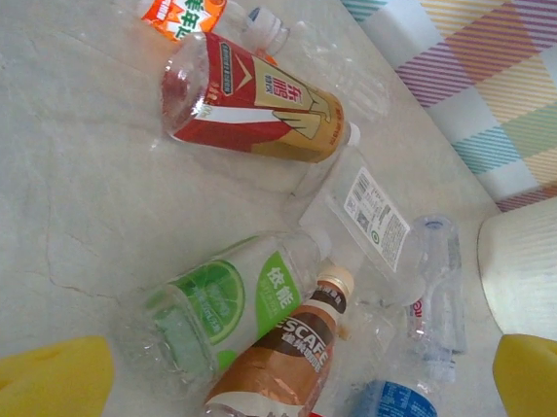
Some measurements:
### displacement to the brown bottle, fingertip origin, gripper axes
left by 2.2 cm, down by 11.3 cm, forward by 7.2 cm

